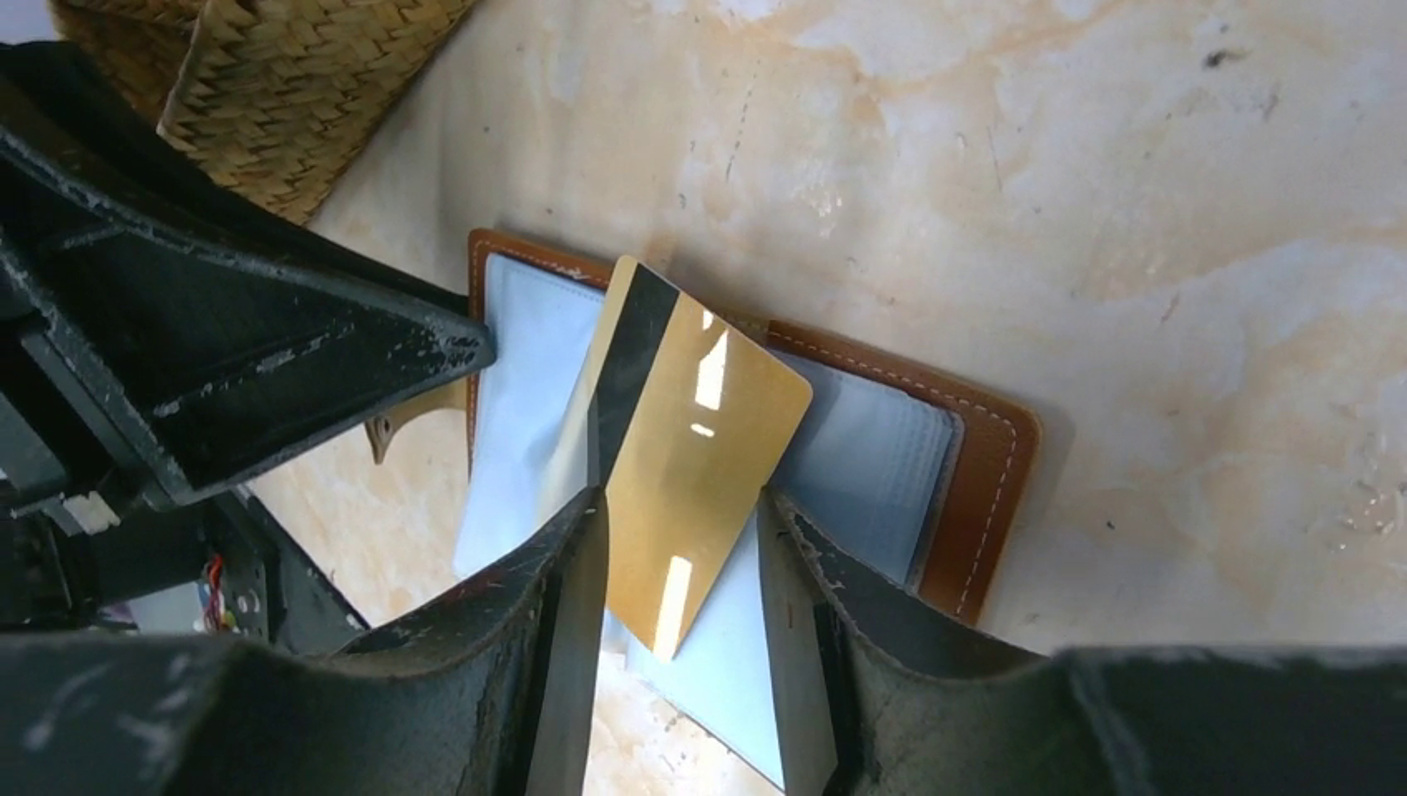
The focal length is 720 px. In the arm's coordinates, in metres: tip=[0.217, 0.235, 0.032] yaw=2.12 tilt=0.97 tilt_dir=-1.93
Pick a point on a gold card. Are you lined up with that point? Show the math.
Gold card: pixel (686, 407)
Spot straight below the gripper: (709, 493)
Offset right in the image ~ -0.005 m
Offset up in the image ~ 0.019 m
Image right, in the arm's axes = (cos(yaw), sin(yaw)) = (cos(2.12), sin(2.12)) = (-0.522, 0.853)
Image up, in the arm's axes = (-sin(yaw), cos(yaw)) = (-0.853, -0.522)
Move = offset right * image right + offset up * image up = -0.005 * (-0.522, 0.853) + 0.019 * (-0.853, -0.522) = (-0.014, -0.014) m
New position = tip + move = (0.217, 0.235) + (-0.014, -0.014) = (0.203, 0.221) m
Length of the move = sqrt((-0.014)**2 + (-0.014)**2) = 0.01980 m
Lined up (within 0.02 m)? 0.01980 < 0.02, so yes
